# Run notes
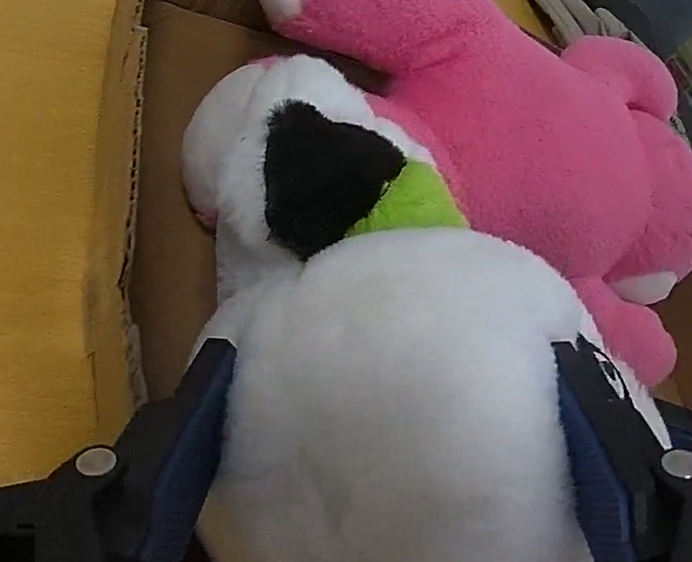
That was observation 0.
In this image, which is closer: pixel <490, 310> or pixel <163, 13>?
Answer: Pixel <490, 310>
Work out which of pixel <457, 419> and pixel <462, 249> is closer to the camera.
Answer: Pixel <457, 419>
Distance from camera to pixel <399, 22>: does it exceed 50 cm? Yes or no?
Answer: No
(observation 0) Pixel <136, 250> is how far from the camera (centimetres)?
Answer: 20.5 cm
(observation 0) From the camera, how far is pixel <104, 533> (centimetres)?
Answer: 7.2 cm
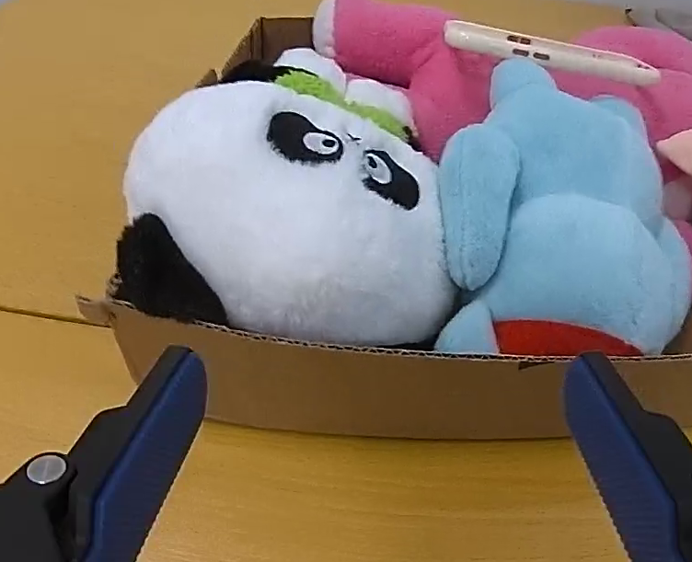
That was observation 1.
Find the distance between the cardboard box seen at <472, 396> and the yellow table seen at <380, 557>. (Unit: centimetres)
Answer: 8.7 cm
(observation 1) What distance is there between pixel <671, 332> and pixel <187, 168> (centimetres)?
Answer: 24.2 cm
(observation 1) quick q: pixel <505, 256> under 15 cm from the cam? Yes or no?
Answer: No
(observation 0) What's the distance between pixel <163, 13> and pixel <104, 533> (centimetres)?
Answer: 26.2 cm
